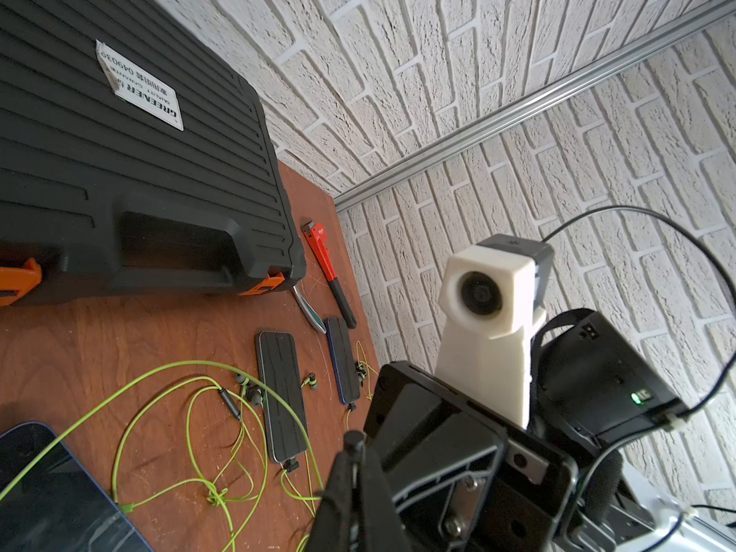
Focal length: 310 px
fingertips to the phone at (55, 514) under 10 cm?
[A] Yes
[B] No
B
